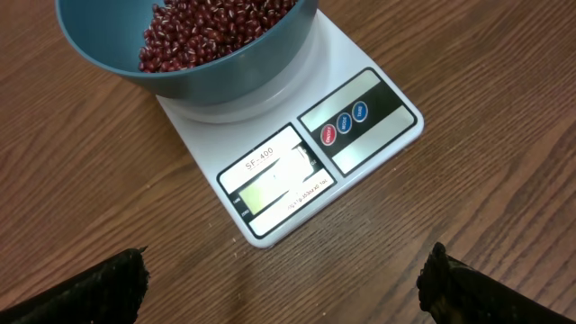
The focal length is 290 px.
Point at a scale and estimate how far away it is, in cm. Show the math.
Location: (286, 144)
Opposite edges: (206, 178), (375, 63)
Size in pixels = √((375 − 206)² + (178 − 63)²) = 204 px
Physical size ≈ 15.2 cm
Depth = focal length × physical size / size in pixels = 290 × 15.2 / 204 = 21.6 cm
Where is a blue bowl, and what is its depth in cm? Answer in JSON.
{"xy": [104, 25], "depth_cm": 20.0}
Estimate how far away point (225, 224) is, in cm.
22.0
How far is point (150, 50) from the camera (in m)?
0.217
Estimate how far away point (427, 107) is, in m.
0.224
